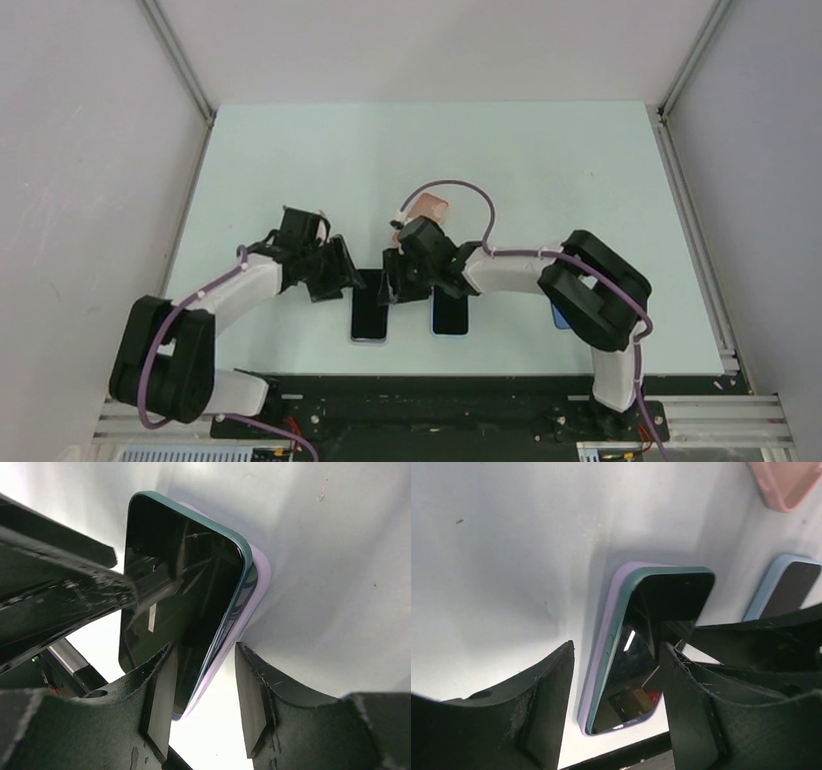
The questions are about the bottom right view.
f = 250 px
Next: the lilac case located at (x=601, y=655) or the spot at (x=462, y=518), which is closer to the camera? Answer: spot at (x=462, y=518)
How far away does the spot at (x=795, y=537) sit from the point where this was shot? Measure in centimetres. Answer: 22.1
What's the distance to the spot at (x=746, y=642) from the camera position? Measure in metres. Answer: 0.185
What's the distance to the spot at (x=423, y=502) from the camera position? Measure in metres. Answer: 0.096
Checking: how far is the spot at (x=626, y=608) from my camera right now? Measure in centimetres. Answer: 14.7
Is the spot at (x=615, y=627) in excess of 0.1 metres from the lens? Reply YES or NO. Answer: YES
